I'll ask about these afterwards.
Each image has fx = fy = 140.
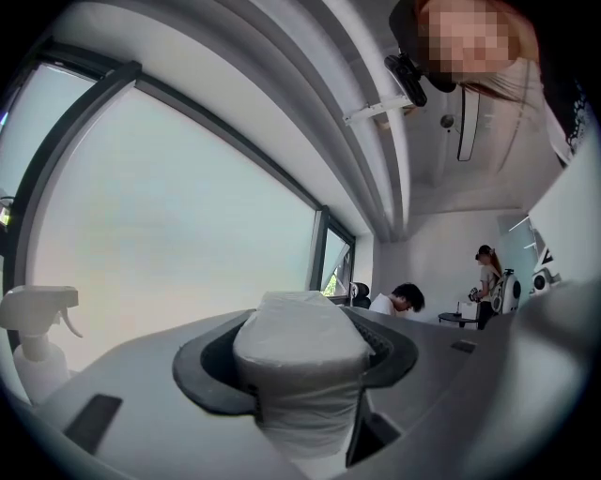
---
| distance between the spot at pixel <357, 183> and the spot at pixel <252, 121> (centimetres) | 103.6 |
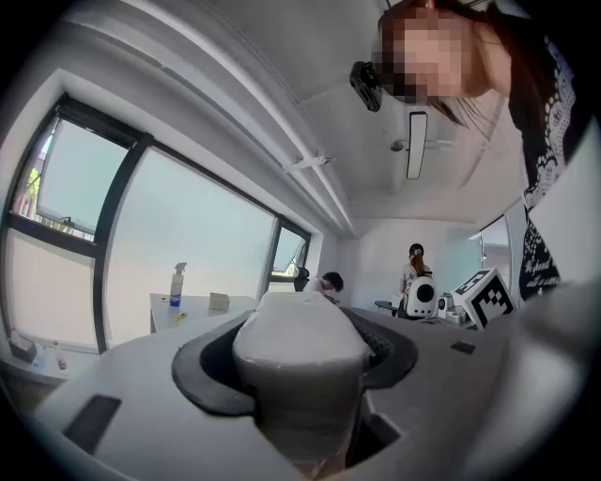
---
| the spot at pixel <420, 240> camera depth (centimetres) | 234.6 |
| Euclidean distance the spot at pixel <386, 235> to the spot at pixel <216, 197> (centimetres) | 305.6 |
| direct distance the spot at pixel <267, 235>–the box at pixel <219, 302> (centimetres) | 121.8 |
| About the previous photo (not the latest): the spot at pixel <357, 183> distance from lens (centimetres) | 124.3 |
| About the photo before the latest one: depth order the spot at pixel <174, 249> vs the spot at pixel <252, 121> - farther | spot at pixel <252, 121> |
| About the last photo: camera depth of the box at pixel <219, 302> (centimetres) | 72.3 |
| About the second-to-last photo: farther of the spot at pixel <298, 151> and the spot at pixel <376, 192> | spot at pixel <376, 192> |
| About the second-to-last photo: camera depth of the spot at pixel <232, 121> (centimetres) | 57.5 |
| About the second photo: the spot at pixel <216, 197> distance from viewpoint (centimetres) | 122.7 |
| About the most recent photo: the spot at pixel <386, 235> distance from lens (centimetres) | 273.1 |
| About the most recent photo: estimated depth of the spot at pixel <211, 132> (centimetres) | 78.2 |
